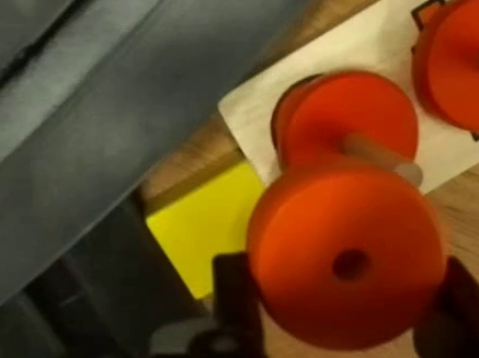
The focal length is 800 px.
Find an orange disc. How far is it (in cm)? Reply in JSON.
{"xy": [344, 223], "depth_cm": 15.5}
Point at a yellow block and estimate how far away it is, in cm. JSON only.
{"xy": [197, 227], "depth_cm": 21.9}
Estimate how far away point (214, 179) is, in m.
0.217
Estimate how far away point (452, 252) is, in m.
0.244
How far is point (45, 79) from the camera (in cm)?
18.4
